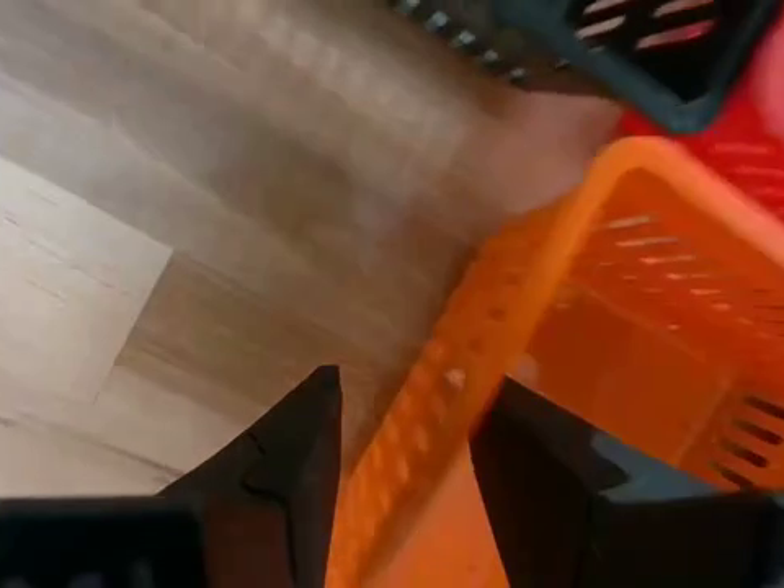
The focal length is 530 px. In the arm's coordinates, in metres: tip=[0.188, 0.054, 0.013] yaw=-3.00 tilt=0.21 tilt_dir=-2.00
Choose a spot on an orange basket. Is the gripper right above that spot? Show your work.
Orange basket: pixel (683, 319)
Going straight down, the gripper lands at: (384, 345)
Offset right in the image ≈ 0.083 m
Offset up in the image ≈ 0.005 m
Image right, in the arm's axes = (cos(yaw), sin(yaw)) = (cos(-3.00), sin(-3.00)) = (-0.990, -0.141)
Image up, in the arm's axes = (-sin(yaw), cos(yaw)) = (0.141, -0.990)
Move = offset right × image right + offset up × image up = 0.083 × (-0.990, -0.141) + 0.005 × (0.141, -0.990) = (-0.081, -0.017) m
Goal = tip + move = (0.188, 0.054) + (-0.081, -0.017) = (0.107, 0.037) m
Distance to move = √((-0.081)² + (-0.017)²) = 0.083 m
Lined up (within 0.02 m)? 0.083 ≥ 0.02, so no
